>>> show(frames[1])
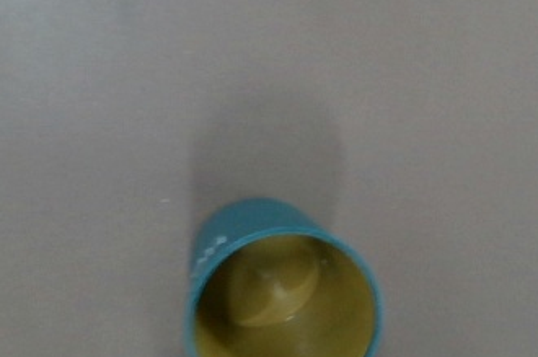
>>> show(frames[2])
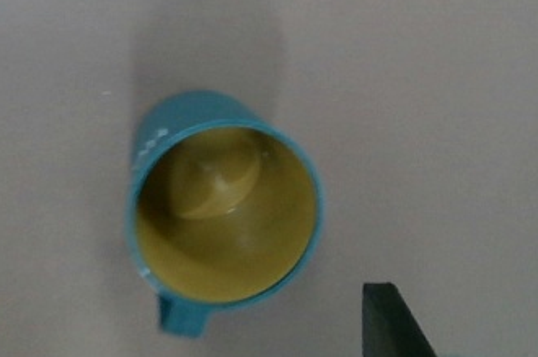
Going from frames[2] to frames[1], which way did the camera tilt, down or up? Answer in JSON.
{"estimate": "up"}

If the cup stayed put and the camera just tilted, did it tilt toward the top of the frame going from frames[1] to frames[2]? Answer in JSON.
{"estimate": "no"}

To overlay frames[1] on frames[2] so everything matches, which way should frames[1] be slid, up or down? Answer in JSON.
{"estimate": "up"}

